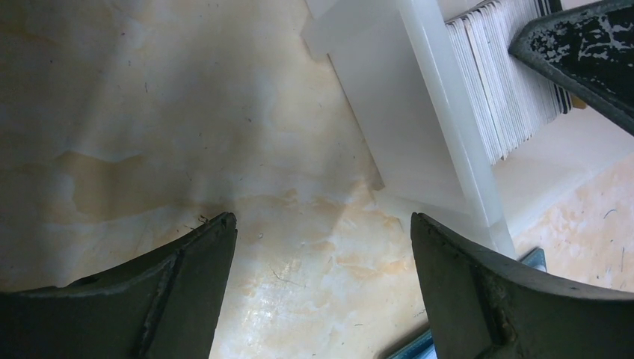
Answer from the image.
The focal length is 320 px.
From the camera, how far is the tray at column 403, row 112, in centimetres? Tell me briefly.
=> The tray at column 403, row 112 is at a depth of 13.0 centimetres.
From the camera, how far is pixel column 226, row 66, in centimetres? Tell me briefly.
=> Pixel column 226, row 66 is at a depth of 14.9 centimetres.
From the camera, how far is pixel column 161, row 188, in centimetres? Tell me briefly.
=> Pixel column 161, row 188 is at a depth of 14.3 centimetres.
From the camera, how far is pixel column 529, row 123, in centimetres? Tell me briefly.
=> Pixel column 529, row 123 is at a depth of 12.4 centimetres.
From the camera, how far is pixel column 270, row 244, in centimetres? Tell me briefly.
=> Pixel column 270, row 244 is at a depth of 16.5 centimetres.
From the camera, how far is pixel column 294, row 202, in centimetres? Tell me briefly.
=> Pixel column 294, row 202 is at a depth of 16.8 centimetres.
